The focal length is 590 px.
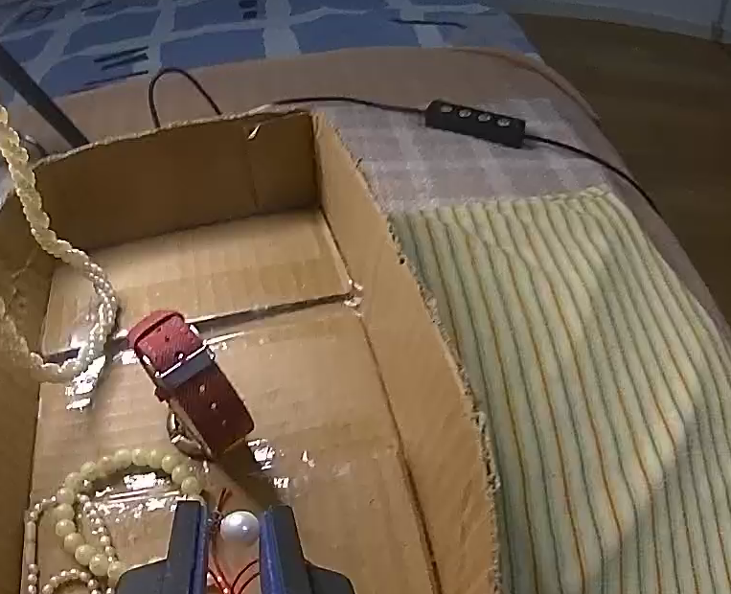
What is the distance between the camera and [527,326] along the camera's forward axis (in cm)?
27.0

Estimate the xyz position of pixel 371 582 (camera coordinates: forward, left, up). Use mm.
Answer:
(186, -6, -97)

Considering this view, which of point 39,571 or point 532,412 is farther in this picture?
point 532,412

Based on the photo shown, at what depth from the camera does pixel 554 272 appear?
0.29 meters

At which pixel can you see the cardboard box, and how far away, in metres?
(421, 312), 0.203 metres

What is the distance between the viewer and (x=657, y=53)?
1.44 meters

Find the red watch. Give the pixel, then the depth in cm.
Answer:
(191,379), 18.6 cm

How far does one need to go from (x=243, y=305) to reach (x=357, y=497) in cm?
11.2

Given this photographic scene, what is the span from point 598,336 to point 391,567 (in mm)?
146

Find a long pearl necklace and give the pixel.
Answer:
(24, 182)

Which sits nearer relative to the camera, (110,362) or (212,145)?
(110,362)

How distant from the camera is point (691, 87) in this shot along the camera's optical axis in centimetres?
130.2

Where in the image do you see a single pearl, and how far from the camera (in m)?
(240,528), 0.195 m

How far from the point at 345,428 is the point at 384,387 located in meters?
0.03

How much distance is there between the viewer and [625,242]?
0.31 meters

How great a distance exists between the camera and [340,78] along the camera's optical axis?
0.47m

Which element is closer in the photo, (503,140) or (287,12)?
(503,140)

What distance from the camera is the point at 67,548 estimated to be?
7.11 inches

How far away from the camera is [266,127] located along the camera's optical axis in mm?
297

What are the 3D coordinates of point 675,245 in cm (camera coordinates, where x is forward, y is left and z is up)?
(34.9, -20.6, 3.8)

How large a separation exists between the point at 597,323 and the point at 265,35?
1.588 feet
